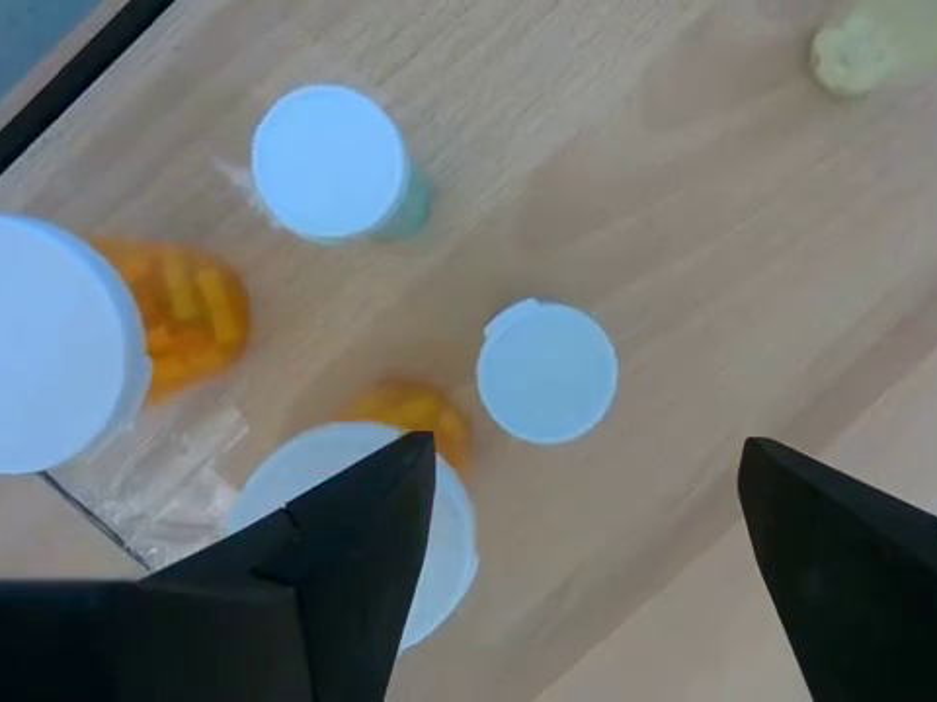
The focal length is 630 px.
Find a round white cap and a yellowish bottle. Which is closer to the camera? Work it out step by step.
Round white cap: at (26, 361), depth ≈ 10.6 cm
Yellowish bottle: at (893, 39), depth ≈ 17.0 cm
Depths: 10.6 < 17.0
Closer: round white cap
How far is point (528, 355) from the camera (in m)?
0.12
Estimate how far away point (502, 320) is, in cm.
11.8
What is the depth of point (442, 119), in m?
0.17
